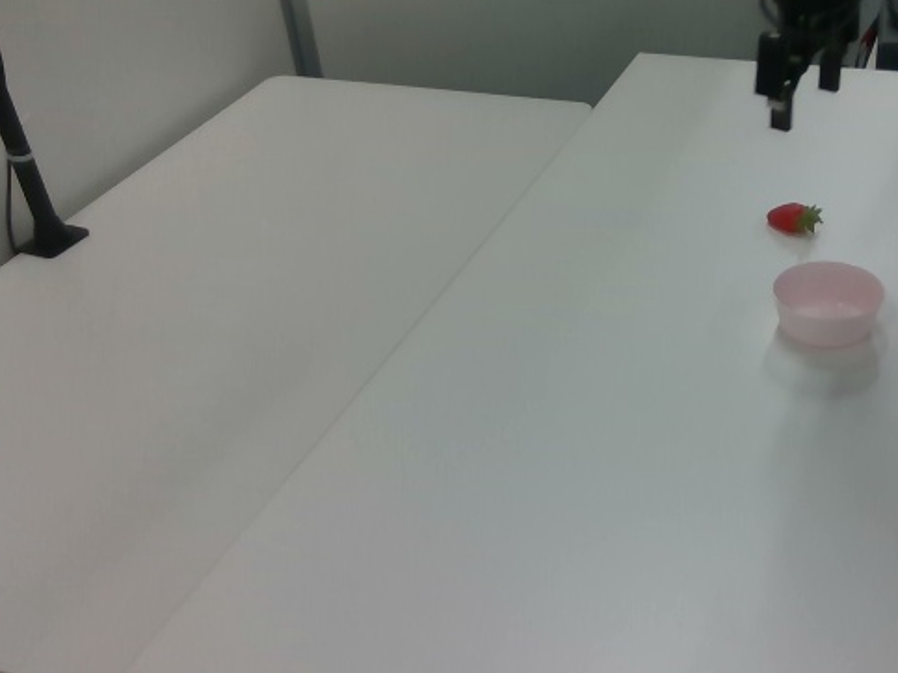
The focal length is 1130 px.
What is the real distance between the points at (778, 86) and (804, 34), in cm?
5.3
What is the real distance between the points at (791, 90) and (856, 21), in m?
0.120
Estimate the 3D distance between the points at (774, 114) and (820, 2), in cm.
11.3
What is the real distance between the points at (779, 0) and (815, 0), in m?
0.035
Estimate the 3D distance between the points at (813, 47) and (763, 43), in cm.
5.4
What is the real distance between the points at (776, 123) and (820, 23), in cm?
9.9
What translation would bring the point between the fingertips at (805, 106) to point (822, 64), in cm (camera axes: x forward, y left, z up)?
1.2, -1.9, 4.6
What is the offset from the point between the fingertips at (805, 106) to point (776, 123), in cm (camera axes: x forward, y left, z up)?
-3.6, 3.6, -2.4
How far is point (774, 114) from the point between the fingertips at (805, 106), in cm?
5.9
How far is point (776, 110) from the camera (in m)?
1.080
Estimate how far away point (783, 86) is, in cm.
104.6
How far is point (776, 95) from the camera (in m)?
1.048
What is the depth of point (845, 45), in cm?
111.3
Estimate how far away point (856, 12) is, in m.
1.104
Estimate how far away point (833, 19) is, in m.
1.061
